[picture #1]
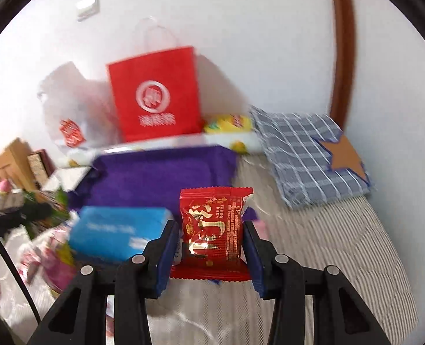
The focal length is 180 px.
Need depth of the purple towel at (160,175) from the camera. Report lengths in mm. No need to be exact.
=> Around 380 millimetres
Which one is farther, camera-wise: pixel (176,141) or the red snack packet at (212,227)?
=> Pixel (176,141)
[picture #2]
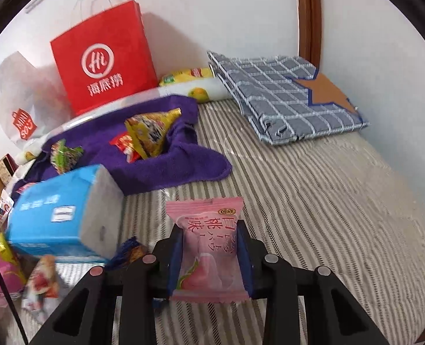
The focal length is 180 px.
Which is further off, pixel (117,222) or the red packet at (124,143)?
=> The red packet at (124,143)
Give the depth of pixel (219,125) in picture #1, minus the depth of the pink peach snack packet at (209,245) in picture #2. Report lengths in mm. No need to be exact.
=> 380 millimetres
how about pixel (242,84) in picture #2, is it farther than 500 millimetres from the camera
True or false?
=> False
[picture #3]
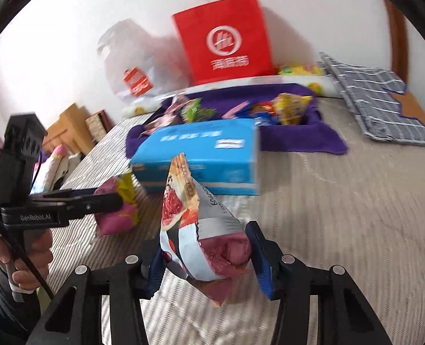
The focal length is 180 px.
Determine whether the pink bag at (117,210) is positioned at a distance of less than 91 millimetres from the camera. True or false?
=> False
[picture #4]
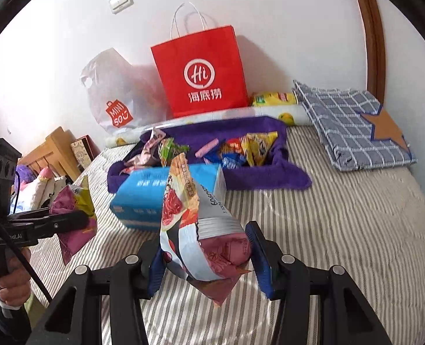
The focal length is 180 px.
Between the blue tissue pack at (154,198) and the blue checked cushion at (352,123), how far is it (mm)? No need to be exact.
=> Around 437 millimetres
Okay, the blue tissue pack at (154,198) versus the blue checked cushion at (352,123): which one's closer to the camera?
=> The blue tissue pack
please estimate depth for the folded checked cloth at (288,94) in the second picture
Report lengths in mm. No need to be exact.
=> Around 295 millimetres
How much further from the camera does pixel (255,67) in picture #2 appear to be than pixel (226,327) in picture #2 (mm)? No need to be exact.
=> Around 272 millimetres
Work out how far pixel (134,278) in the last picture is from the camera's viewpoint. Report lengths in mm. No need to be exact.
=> Around 64 millimetres
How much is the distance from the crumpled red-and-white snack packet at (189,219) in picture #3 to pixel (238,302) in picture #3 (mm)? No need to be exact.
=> Around 103 millimetres
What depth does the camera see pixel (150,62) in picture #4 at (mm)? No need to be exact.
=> Around 501 millimetres
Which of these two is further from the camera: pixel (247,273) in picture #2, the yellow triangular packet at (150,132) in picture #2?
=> The yellow triangular packet at (150,132) in picture #2
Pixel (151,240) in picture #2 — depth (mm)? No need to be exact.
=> Around 151 millimetres
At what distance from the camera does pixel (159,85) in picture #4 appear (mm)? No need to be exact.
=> Around 546 millimetres
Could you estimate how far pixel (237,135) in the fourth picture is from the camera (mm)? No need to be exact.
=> Around 411 millimetres
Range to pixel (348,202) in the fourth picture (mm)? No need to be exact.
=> Around 206 millimetres
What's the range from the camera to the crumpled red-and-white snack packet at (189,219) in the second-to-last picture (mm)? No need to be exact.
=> Around 80 millimetres
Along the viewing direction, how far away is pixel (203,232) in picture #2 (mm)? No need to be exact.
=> Around 115 millimetres
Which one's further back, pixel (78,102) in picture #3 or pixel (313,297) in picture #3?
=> Pixel (78,102) in picture #3
